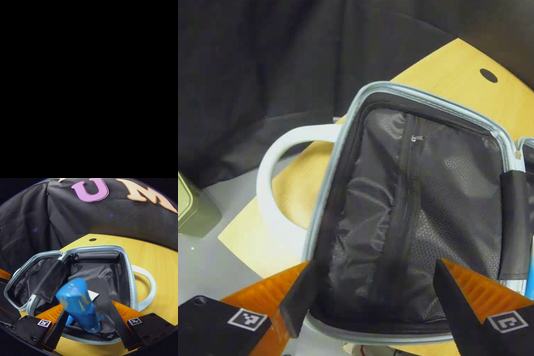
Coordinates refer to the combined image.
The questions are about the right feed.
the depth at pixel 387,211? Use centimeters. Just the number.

21

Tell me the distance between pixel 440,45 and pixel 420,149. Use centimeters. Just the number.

55

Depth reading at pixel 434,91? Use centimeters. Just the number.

37

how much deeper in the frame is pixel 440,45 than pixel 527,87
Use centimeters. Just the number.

8

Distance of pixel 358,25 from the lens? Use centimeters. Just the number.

60

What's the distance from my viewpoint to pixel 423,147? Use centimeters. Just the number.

26

